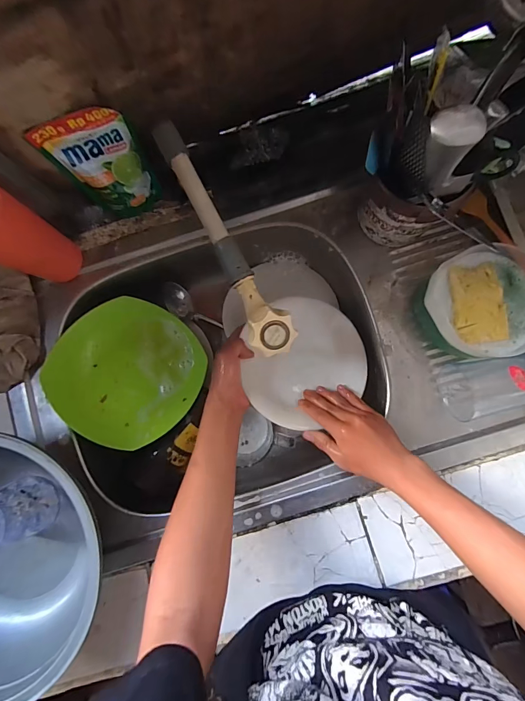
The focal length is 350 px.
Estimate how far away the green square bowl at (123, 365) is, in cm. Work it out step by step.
Edges: (178, 318), (69, 428)
True span ~ 24.0 cm
Span in pixels = sqrt((178 - 69)**2 + (428 - 318)**2) = 155 px
Depth = focal length * true span / span in pixels = 350 * 24.0 / 155 = 54.2 cm
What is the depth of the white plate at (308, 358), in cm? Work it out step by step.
Edges: (303, 297), (303, 431)
True span ~ 19.8 cm
Span in pixels = 431 - 297 = 134 px
Depth = focal length * true span / span in pixels = 350 * 19.8 / 134 = 51.7 cm
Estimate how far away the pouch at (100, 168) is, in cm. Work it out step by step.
Edges: (50, 120), (151, 210)
True span ~ 17.9 cm
Span in pixels = sqrt((151 - 50)**2 + (210 - 120)**2) = 135 px
Depth = focal length * true span / span in pixels = 350 * 17.9 / 135 = 46.4 cm
